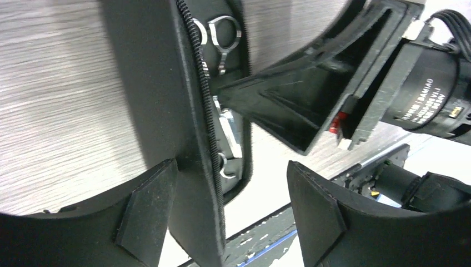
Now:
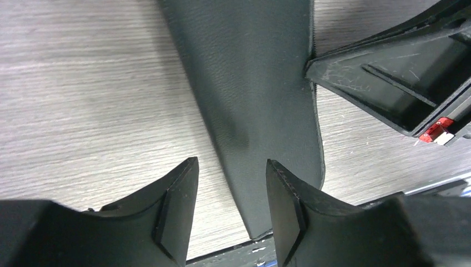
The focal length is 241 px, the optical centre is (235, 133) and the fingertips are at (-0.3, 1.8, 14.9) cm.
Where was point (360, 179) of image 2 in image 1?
[319, 158]
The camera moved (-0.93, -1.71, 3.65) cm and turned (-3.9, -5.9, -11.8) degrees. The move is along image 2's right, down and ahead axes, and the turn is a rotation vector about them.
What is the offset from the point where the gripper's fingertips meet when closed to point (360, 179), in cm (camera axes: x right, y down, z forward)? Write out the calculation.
Same point in image 1: (319, 158)
Lens distortion: small, but the parallax is too slight for a reliable depth
Estimated depth ≈ 30.6 cm
Right of the camera ≈ 16.1 cm
Down from the camera ≈ 5.8 cm
From the fingertips = (right, down, depth) - fingertips = (16.1, 5.8, 30.6) - (-0.3, 1.8, 14.9) = (16.4, 4.0, 15.7) cm
Between the fingers? no
